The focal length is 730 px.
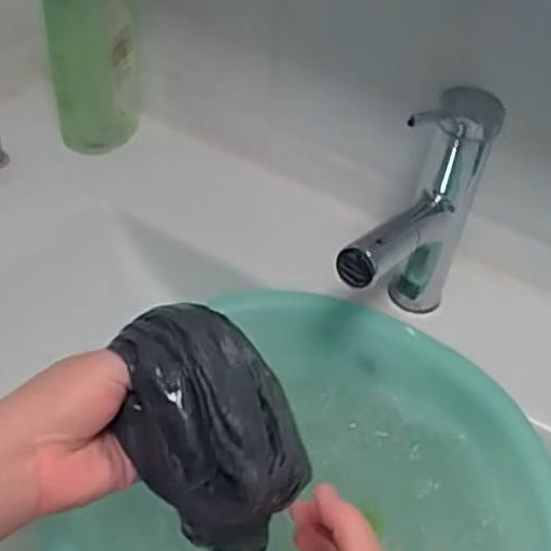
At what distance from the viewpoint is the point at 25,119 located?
782 mm

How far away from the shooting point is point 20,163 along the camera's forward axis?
0.76m

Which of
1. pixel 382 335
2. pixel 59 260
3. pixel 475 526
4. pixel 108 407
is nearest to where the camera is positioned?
pixel 108 407

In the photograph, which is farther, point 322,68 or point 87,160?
point 87,160

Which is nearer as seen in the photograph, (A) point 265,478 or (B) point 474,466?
(A) point 265,478

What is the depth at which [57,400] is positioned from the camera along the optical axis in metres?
0.37

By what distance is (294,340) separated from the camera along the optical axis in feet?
2.17

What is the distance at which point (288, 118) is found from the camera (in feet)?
2.43

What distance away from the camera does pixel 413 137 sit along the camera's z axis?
2.218ft

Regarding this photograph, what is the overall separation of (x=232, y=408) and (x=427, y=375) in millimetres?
278

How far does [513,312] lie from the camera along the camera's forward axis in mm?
682

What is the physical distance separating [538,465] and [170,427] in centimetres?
30.7

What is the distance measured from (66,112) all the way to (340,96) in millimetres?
310

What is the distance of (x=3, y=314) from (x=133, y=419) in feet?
1.16

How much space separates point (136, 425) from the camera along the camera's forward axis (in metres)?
0.41

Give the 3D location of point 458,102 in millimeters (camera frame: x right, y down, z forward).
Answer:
(134, -126, 526)

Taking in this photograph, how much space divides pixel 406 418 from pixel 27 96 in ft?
1.73

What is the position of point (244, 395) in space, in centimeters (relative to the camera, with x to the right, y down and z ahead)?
(-1.6, 6.4, 39.0)

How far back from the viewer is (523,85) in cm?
62.0

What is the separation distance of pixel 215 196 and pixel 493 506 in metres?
0.40

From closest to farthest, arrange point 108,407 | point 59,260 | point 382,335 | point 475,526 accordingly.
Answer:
point 108,407, point 475,526, point 382,335, point 59,260

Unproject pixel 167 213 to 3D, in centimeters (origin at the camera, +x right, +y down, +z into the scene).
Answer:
(-11.0, -6.3, 74.5)

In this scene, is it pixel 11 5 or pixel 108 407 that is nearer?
pixel 108 407
